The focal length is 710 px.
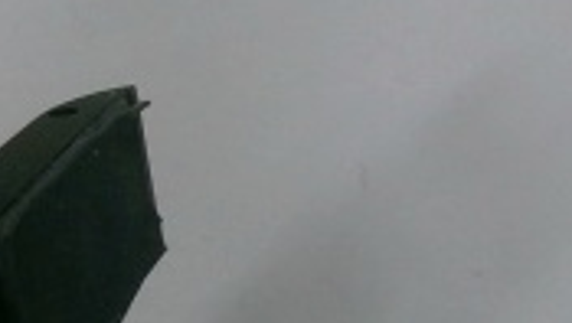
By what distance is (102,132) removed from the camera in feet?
0.31

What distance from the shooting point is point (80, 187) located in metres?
0.09

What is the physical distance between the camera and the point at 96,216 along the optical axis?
9.2cm

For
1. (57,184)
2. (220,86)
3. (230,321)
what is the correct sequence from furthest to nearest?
(220,86) > (230,321) > (57,184)

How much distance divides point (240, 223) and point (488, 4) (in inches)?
3.21

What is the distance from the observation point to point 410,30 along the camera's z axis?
17.0cm

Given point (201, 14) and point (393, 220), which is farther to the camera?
point (201, 14)

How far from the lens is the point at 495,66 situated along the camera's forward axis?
0.544 ft

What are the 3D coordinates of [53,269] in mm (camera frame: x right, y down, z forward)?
(-25, 12, 82)

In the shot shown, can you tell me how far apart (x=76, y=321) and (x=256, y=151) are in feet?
0.25

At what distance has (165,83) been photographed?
0.17m

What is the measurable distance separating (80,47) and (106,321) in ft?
0.30

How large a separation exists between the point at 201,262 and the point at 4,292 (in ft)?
0.25

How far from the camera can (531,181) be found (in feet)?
0.51

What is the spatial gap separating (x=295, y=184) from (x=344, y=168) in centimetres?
1.1

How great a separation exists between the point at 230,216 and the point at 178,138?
22 mm

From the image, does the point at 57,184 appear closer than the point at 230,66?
Yes

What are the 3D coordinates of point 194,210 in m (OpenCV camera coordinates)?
(-0.019, 0.011, 0.153)

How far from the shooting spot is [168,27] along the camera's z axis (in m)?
0.17

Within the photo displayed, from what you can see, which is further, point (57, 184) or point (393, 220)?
point (393, 220)

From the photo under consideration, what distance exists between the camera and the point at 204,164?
0.16 meters

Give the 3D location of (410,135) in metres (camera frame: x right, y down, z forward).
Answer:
(0.028, -0.006, 0.159)

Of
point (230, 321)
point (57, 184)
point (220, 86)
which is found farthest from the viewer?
point (220, 86)
